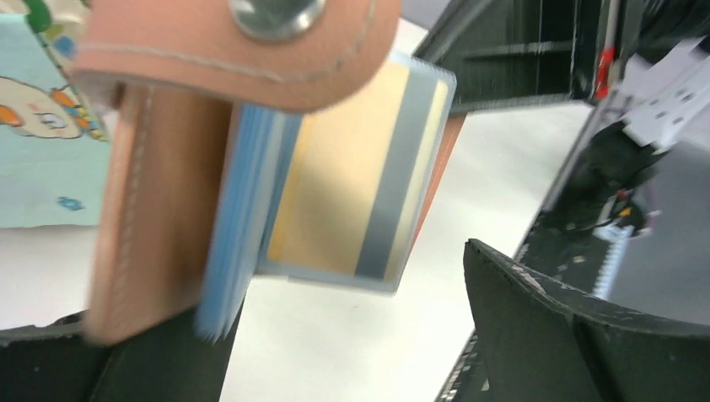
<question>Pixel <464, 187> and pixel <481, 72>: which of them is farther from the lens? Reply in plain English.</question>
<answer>My answer is pixel <464, 187>.</answer>
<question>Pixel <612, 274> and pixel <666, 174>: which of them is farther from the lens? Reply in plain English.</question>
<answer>My answer is pixel <666, 174>.</answer>
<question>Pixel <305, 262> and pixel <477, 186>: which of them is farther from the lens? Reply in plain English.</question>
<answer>My answer is pixel <477, 186>.</answer>
